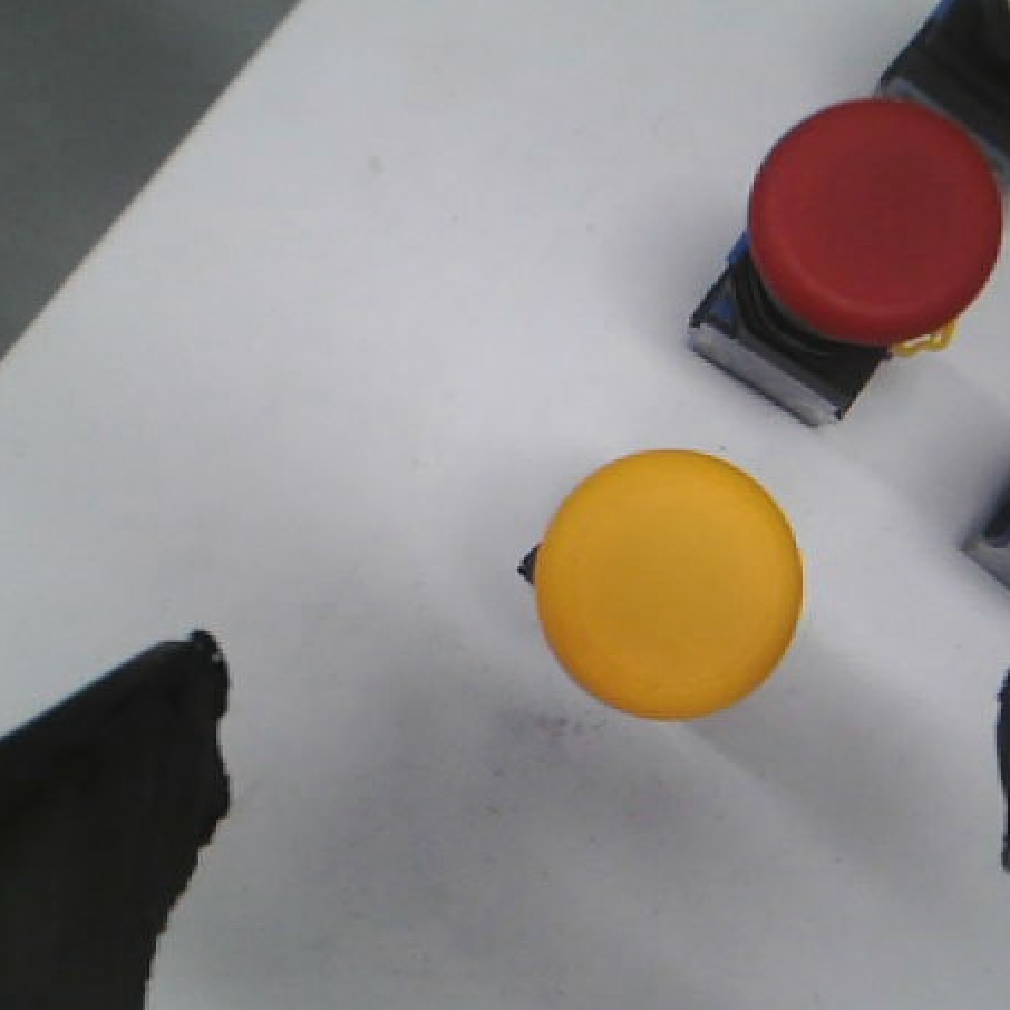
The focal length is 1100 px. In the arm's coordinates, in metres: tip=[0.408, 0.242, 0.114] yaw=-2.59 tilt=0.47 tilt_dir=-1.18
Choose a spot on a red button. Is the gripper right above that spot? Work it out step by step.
Red button: at (875, 219)
Spot straight below the gripper: (563, 681)
Error right in the image ≈ 0.039 m
Error up in the image ≈ 0.076 m
Image right, in the arm's axes = (cos(yaw), sin(yaw)) = (cos(-2.59), sin(-2.59)) = (-0.852, -0.524)
Image up, in the arm's axes = (-sin(yaw), cos(yaw)) = (0.524, -0.852)
Move = error right * image right + error up * image up = 0.039 * (-0.852, -0.524) + 0.076 * (0.524, -0.852) = (0.007, -0.085) m
Target = tip + move = (0.408, 0.242) + (0.007, -0.085) = (0.415, 0.157) m
Length of the move = sqrt(0.007^2 + (-0.085)^2) = 0.085 m
Lined up (within 0.02 m)? 0.085 >= 0.02, so no
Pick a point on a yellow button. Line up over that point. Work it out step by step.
Yellow button: at (672, 583)
Spot straight below the gripper: (563, 681)
Error right in the image ≈ 0.010 m
Error up in the image ≈ 0.021 m
Image right, in the arm's axes = (cos(yaw), sin(yaw)) = (cos(-2.59), sin(-2.59)) = (-0.852, -0.524)
Image up, in the arm's axes = (-sin(yaw), cos(yaw)) = (0.524, -0.852)
Move = error right * image right + error up * image up = 0.010 * (-0.852, -0.524) + 0.021 * (0.524, -0.852) = (0.002, -0.023) m
Target = tip + move = (0.408, 0.242) + (0.002, -0.023) = (0.410, 0.219) m
Length of the move = sqrt(0.002^2 + (-0.023)^2) = 0.023 m
Lined up to begin with (within 0.02 m)? 0.023 >= 0.02, so no
